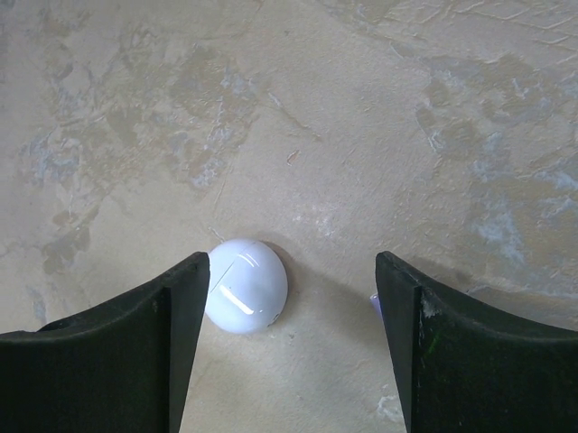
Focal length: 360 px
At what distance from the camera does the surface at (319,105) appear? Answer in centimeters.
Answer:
approximately 18.9 centimeters
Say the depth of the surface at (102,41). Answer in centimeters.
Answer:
approximately 26.8 centimeters
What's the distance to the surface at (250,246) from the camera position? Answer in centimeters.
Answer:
approximately 17.9 centimeters
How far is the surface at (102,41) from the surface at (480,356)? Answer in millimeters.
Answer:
approximately 317 millimeters
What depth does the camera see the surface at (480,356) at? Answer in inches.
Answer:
approximately 2.6 inches
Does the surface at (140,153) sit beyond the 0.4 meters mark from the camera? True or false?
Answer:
false
